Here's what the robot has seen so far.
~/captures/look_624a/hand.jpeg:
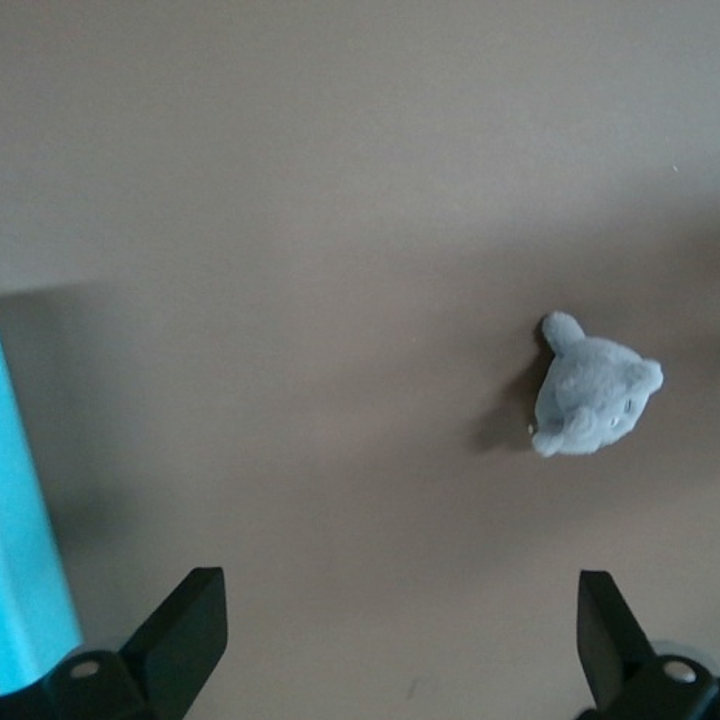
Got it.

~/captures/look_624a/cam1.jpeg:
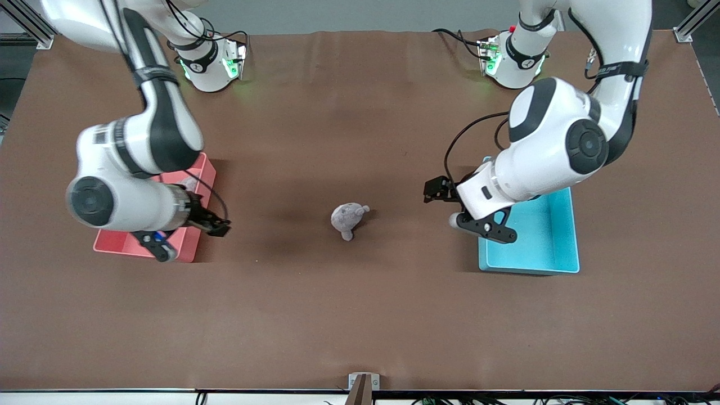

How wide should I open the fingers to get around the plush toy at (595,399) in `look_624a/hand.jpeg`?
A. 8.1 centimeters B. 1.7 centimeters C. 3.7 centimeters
A
